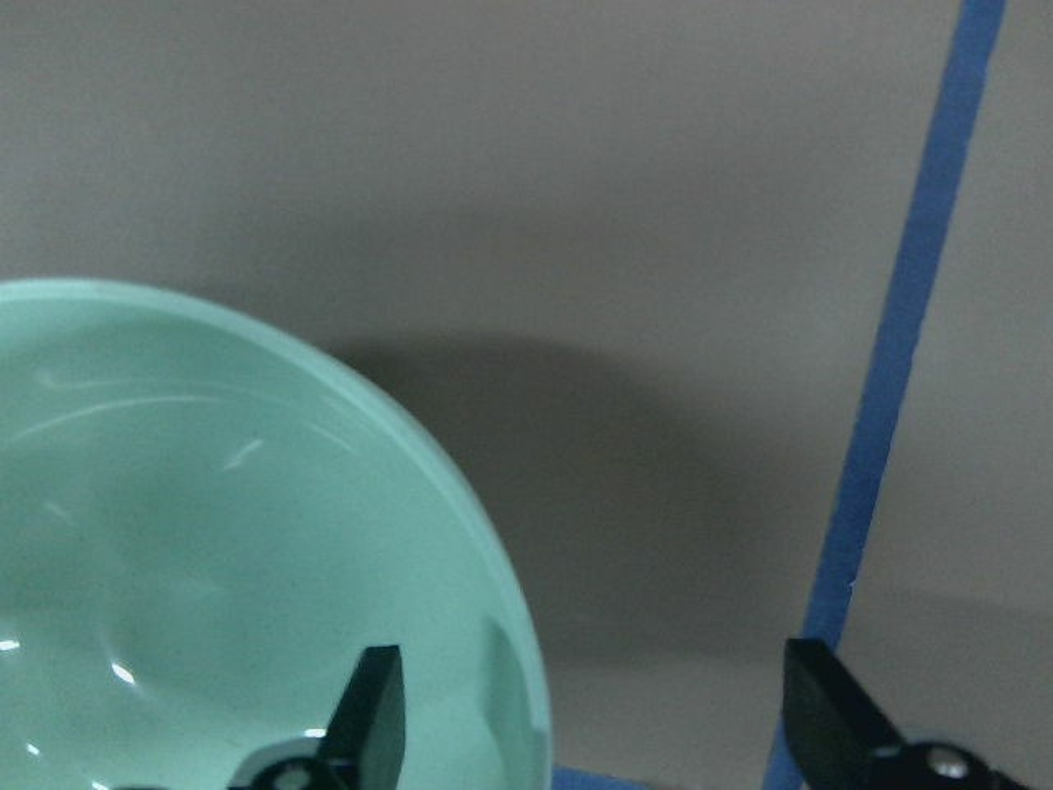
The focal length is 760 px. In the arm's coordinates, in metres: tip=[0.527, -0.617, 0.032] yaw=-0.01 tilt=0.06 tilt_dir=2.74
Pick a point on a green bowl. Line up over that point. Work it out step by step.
Green bowl: at (227, 517)
Where the gripper would land: (588, 615)
Gap right in the picture ≈ -0.087 m
Gap up in the picture ≈ 0.028 m
Picture right, in the arm's axes = (cos(yaw), sin(yaw)) = (cos(-0.01), sin(-0.01)) = (1.000, -0.010)
Picture up, in the arm's axes = (-sin(yaw), cos(yaw)) = (0.010, 1.000)
Move = gap right × picture right + gap up × picture up = -0.087 × (1.000, -0.010) + 0.028 × (0.010, 1.000) = (-0.087, 0.029) m
Goal = tip + move = (0.527, -0.617) + (-0.087, 0.029) = (0.440, -0.588) m
Distance to move = √((-0.087)² + 0.029²) = 0.092 m
Lined up to begin with (within 0.02 m)? 0.092 ≥ 0.02, so no
